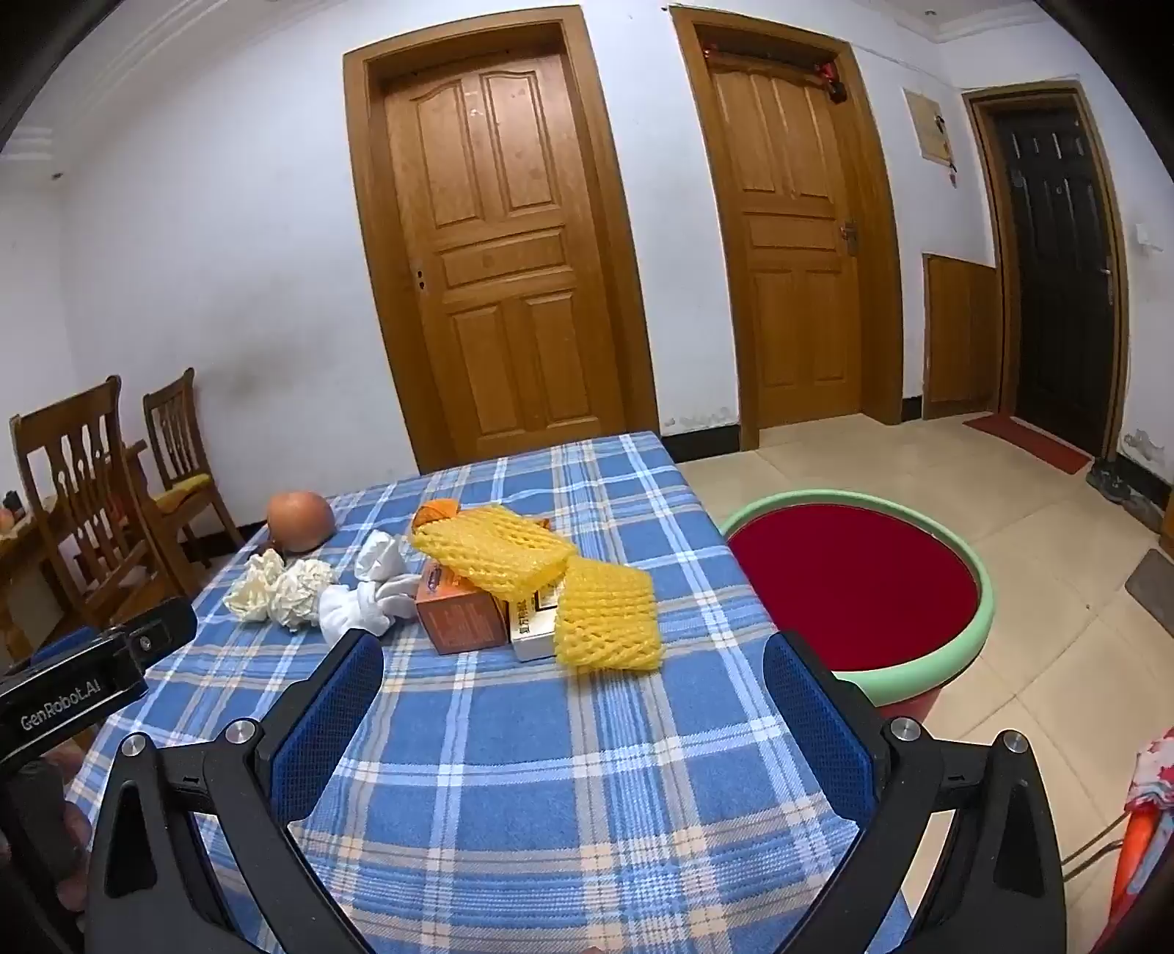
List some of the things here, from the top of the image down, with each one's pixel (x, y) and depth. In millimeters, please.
brown wooden door: [788, 172], 1489 mm
brown wooden door: [496, 211], 1523 mm
brown round fruit: [299, 522], 404 mm
yellow foam fruit net: [505, 554], 260 mm
white crumpled plastic bag: [294, 595], 285 mm
white crumpled plastic bag: [247, 599], 309 mm
orange cardboard box: [457, 616], 252 mm
yellow foam fruit net: [606, 618], 235 mm
white cardboard box: [531, 621], 255 mm

